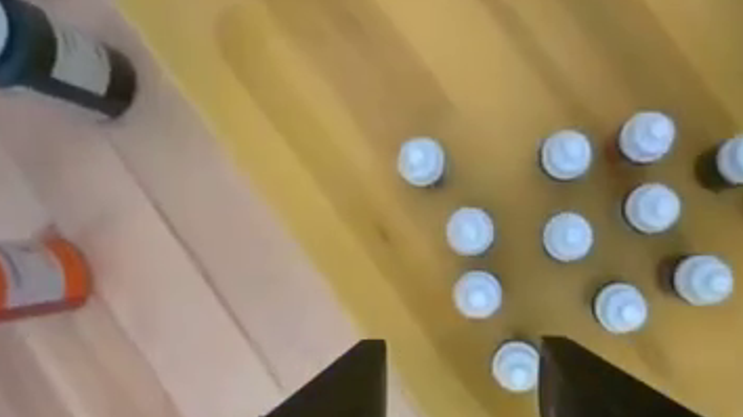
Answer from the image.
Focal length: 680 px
[request] After turning the picture upside down, would the white cap at (649, 208) end up nearer the top edge than the white-capped bottle at (645, 141)?
[reply] yes
[request] If the photo were rotated a quarter turn counterclockwise, would the white cap at (649, 208) end up nearer the top or bottom?
[reply] top
